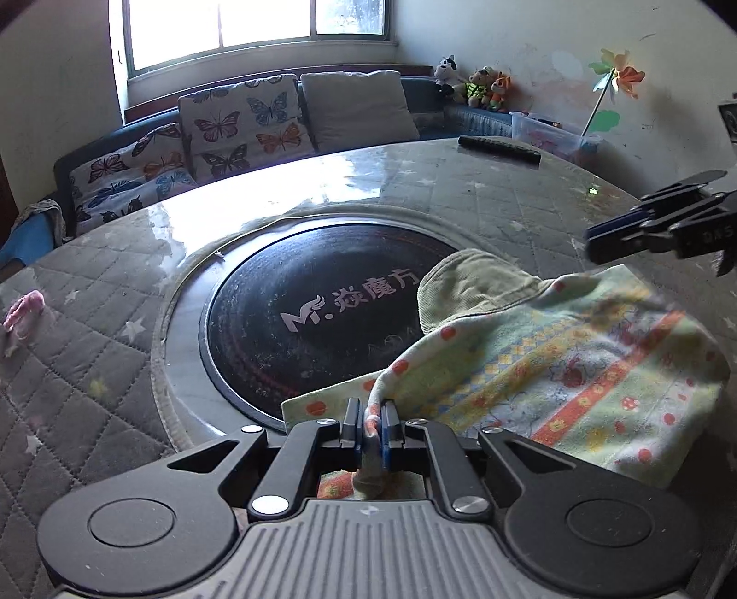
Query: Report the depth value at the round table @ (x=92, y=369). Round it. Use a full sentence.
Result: The round table @ (x=92, y=369) lies at roughly 20cm from the camera.
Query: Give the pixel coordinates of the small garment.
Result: (x=576, y=369)
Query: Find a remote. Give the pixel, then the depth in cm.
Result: (x=500, y=148), 55cm
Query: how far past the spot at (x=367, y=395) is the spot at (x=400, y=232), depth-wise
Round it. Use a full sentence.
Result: The camera's distance to the spot at (x=400, y=232) is greater than its distance to the spot at (x=367, y=395) by 15cm.
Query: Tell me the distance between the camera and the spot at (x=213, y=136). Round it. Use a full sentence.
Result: The spot at (x=213, y=136) has a depth from the camera of 129cm.
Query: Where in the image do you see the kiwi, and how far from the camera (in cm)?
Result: I can't tell, because I don't see any kiwi.
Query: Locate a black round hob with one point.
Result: (x=323, y=314)
